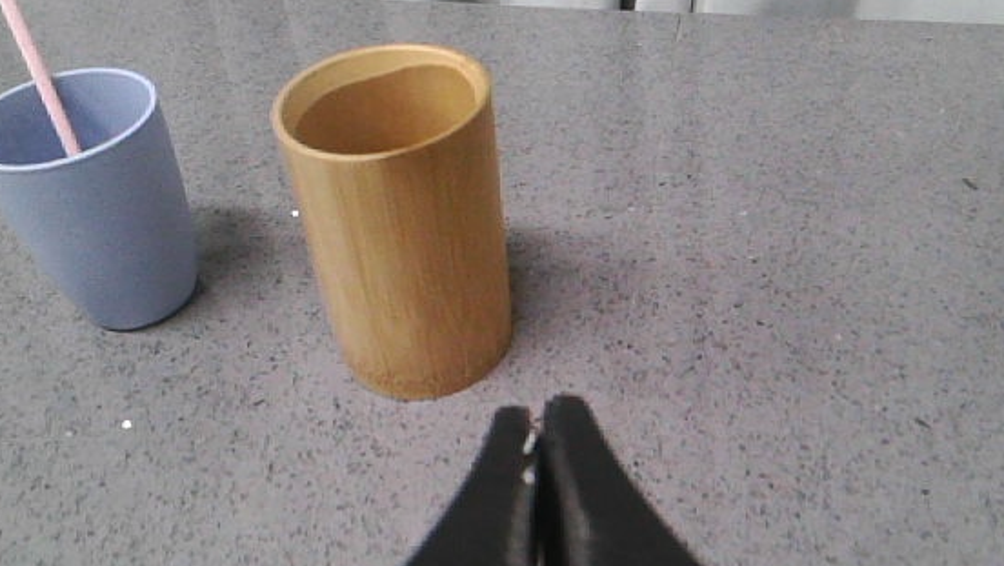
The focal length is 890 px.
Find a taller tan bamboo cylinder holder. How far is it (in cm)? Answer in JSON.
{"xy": [397, 219], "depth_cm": 31.6}
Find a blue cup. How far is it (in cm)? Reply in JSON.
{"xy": [86, 195], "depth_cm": 35.9}
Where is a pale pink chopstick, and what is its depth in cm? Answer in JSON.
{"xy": [17, 26], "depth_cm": 38.6}
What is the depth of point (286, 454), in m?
0.364
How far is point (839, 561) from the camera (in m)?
0.318
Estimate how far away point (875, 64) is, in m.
0.580
